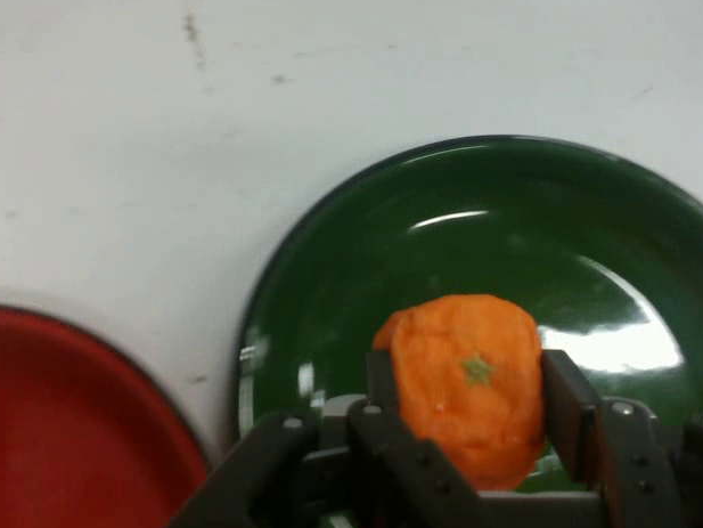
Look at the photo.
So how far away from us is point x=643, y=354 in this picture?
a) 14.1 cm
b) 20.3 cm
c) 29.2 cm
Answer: c
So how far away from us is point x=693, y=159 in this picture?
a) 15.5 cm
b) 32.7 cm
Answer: b
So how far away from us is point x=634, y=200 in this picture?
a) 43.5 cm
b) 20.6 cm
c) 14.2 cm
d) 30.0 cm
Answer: d
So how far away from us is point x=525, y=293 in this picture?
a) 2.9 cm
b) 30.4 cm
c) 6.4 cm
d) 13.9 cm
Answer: b
